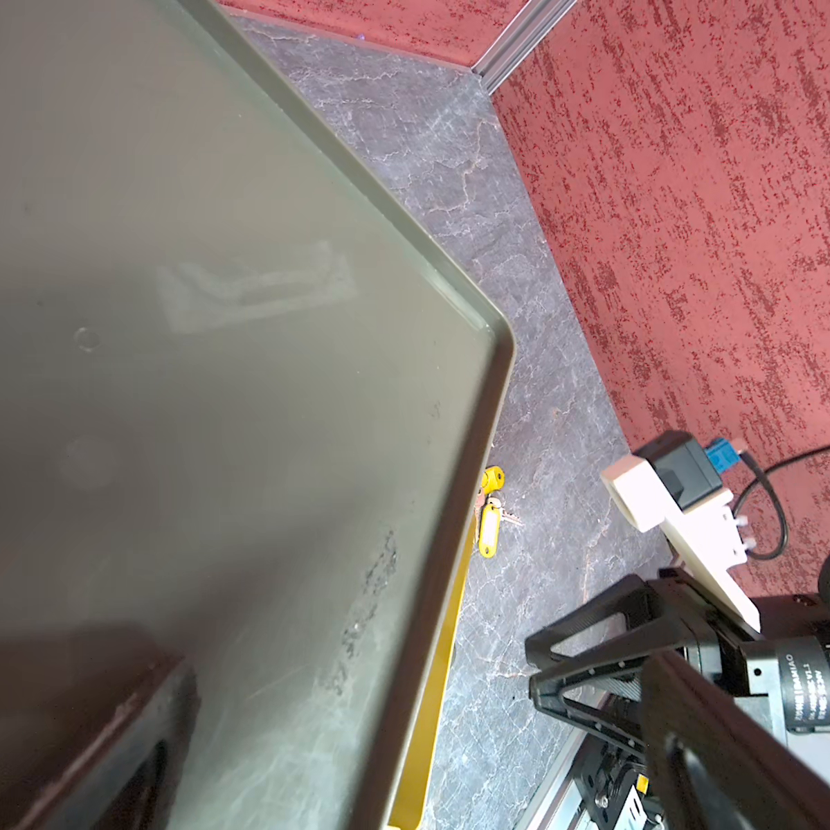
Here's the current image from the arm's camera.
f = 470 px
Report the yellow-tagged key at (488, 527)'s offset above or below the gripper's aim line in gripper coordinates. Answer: 21 centimeters down
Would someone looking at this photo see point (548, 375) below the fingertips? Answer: No
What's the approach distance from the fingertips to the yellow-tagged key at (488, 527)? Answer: ~30 centimeters
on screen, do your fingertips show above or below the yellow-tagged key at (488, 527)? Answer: Below
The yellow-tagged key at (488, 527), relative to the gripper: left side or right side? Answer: Right
